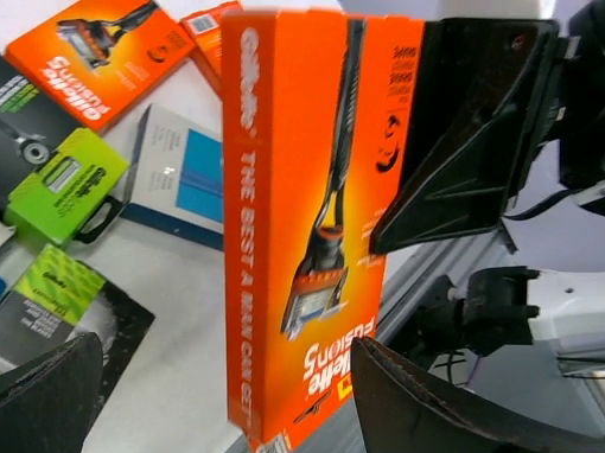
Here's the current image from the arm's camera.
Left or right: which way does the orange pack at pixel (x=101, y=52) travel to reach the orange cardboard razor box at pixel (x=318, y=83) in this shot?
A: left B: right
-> B
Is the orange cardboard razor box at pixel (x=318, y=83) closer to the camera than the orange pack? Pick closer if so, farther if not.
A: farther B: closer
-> B
